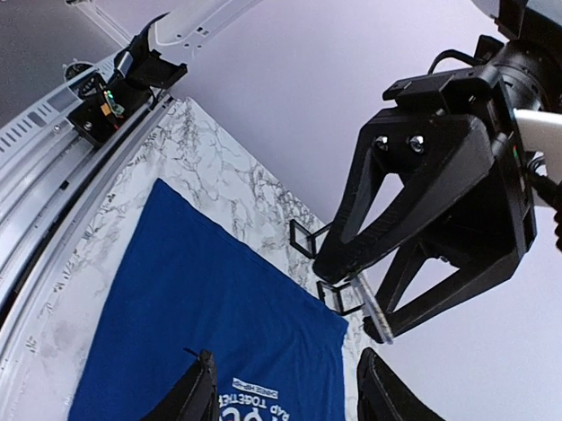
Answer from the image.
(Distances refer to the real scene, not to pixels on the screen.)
spatial distance the spot at pixel (478, 311) to the spot at pixel (509, 134): 0.679 meters
the royal blue panda T-shirt at (201, 298) camera range: 0.375 meters
relative depth the spot at pixel (222, 399) wrt the spot at pixel (91, 288): 0.041 meters
the spot at pixel (92, 374) depth from viewpoint: 0.220 meters
camera distance the spot at pixel (478, 311) minus the spot at pixel (509, 134): 0.498 meters
estimated depth of the spot at pixel (196, 125): 0.562 meters
the spot at pixel (212, 325) depth from viewpoint: 0.367 meters
